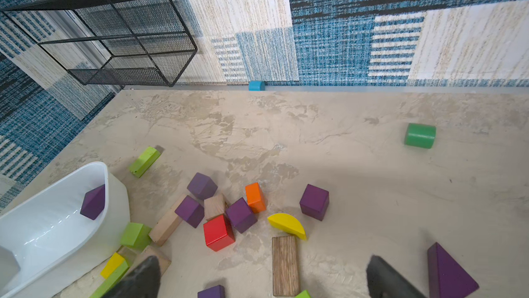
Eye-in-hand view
Input: With the photo rotated by two full turns, is the red cube @ column 216, row 228 to the right or left of the yellow cube @ column 116, row 259? Return JSON.
Output: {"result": "right"}
Input: Scanning upward from the bottom edge of the image, which of the yellow cube @ column 116, row 259 or the purple cube @ column 314, row 202 do you hit last? Return JSON.
Output: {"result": "the purple cube"}
Input: If this photo were printed on thin paper and held up to a light, would the yellow cube @ column 116, row 259 look to the left or right of the red cube @ column 216, row 228 when seen from the back? Return JSON.
Output: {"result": "right"}
